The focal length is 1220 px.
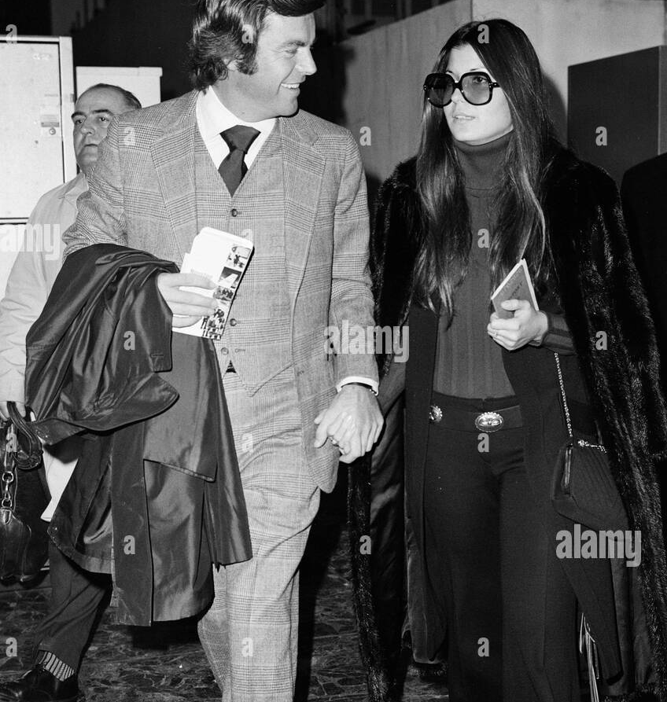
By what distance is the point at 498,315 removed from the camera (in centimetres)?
254

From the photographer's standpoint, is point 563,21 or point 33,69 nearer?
point 33,69

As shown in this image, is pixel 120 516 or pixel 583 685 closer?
pixel 120 516

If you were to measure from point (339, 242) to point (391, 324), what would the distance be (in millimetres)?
258

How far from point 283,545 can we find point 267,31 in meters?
1.07

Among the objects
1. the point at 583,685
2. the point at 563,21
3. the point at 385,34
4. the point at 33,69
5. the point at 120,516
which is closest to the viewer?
the point at 120,516

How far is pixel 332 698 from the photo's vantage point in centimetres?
408

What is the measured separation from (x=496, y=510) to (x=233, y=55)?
1.15 meters

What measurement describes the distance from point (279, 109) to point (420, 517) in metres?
1.01

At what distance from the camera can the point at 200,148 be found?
8.47 feet

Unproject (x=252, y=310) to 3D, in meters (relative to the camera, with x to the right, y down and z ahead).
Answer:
(-0.17, -0.08, 2.54)

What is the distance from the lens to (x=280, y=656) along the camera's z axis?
2.55 meters

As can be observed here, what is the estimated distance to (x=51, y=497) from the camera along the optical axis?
4.64 meters

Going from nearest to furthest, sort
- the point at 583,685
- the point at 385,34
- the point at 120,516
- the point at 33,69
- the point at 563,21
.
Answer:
1. the point at 120,516
2. the point at 583,685
3. the point at 33,69
4. the point at 563,21
5. the point at 385,34

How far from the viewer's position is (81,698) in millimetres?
4097

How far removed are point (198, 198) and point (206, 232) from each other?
14cm

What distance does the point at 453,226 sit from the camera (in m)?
2.78

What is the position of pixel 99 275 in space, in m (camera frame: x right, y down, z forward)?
(-0.48, -0.15, 2.51)

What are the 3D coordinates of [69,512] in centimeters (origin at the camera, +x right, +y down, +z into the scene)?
(-55, 34, 255)

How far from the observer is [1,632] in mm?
4881

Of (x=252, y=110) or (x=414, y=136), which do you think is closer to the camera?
(x=252, y=110)

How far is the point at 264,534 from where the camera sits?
2555 millimetres

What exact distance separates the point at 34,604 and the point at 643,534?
10.9 feet
